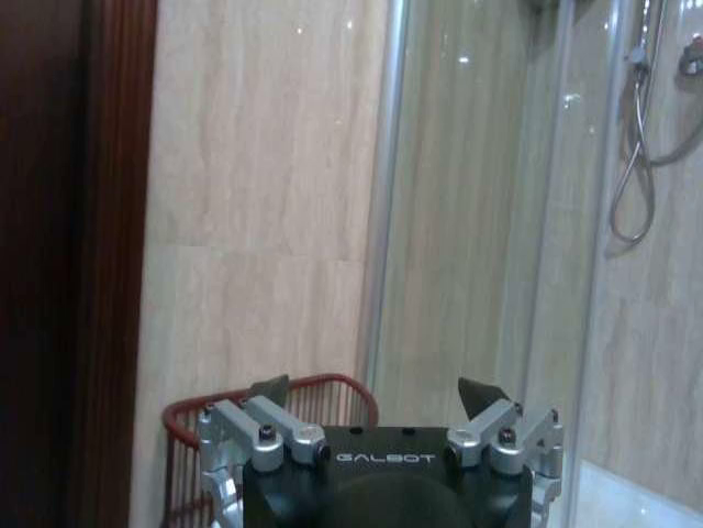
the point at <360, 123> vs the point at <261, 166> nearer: The point at <261, 166>.
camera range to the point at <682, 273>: 1104 millimetres.
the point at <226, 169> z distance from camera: 622 millimetres.
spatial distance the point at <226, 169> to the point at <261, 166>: 68 millimetres.
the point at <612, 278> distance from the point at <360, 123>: 966 millimetres.
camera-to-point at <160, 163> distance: 548 millimetres.
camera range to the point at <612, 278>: 1199 millimetres.
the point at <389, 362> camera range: 913 millimetres.
